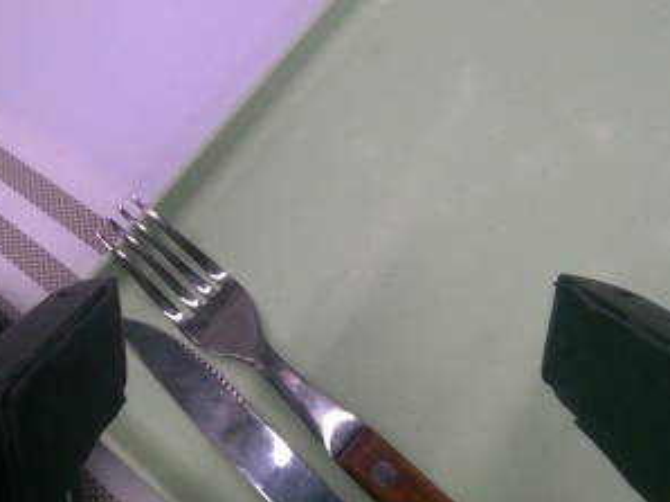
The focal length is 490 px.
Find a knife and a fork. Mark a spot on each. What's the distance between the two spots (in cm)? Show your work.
Knife: pixel (250, 444), depth ≈ 14.2 cm
Fork: pixel (210, 309), depth ≈ 16.0 cm
Gap in the image plane ≈ 4.1 cm
Depth gap = 16.0 − 14.2 = 1.8 cm
Distance = √(gap in the image plane² + depth gap²) = √(4.1² + 1.8²) = 4.5 cm
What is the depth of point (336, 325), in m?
0.153
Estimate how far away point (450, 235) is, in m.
0.159
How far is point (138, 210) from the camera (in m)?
0.184
